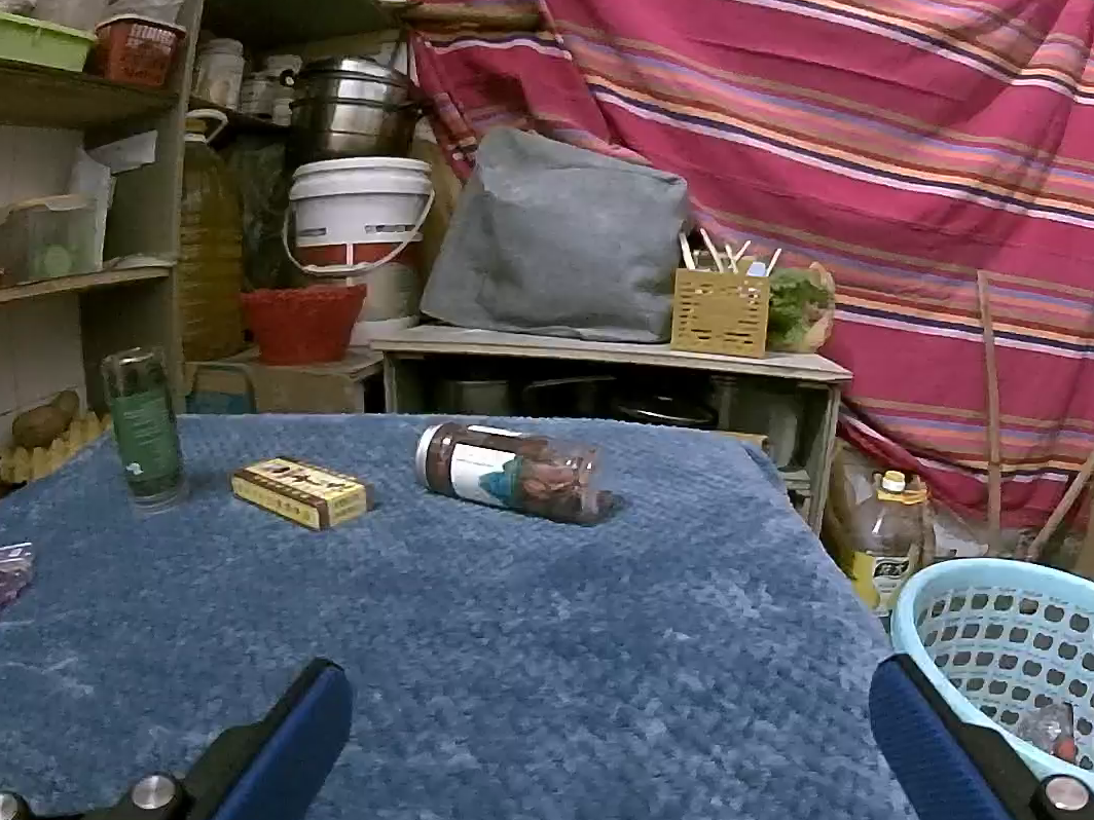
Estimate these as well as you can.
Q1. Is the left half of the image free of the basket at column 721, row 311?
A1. Yes.

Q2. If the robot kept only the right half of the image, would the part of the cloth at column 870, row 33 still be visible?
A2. Yes.

